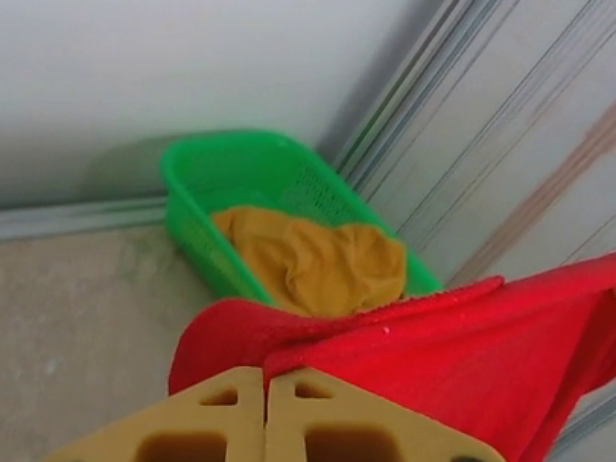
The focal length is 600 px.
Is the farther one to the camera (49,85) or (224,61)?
(224,61)

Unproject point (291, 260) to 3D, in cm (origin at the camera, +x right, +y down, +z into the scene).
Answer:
(-2.1, 3.5, 72.5)

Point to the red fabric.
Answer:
(461,345)

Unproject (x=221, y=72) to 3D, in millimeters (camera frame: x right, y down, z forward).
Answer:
(-111, -204, 740)

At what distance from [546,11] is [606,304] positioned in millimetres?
564

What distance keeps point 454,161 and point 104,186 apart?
1.608ft

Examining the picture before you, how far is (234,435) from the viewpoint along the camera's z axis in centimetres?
7.2

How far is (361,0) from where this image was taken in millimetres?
786

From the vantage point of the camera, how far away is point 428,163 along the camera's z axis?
0.88 meters

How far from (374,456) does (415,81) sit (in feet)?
2.77

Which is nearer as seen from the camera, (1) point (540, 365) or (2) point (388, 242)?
(1) point (540, 365)

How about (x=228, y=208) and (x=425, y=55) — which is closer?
(x=228, y=208)

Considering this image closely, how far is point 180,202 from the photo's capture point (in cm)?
68.4

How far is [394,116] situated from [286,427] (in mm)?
869

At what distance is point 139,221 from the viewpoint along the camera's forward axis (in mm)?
736

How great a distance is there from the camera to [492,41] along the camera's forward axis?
79.4 cm

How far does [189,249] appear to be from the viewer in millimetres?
713

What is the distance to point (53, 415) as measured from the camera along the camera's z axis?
52.4 centimetres
